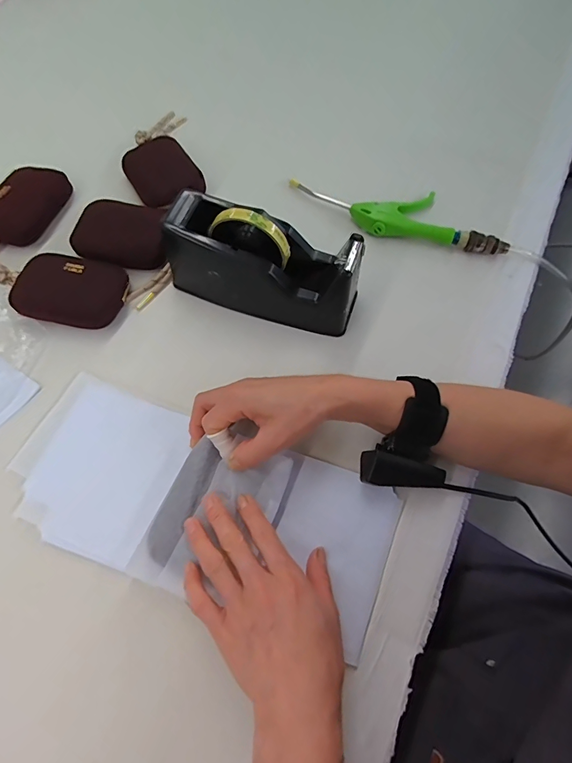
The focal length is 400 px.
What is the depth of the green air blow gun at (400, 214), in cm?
50.6
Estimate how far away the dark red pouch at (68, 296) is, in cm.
43.9
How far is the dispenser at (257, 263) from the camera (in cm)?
42.0
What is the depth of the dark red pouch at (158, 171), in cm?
51.2
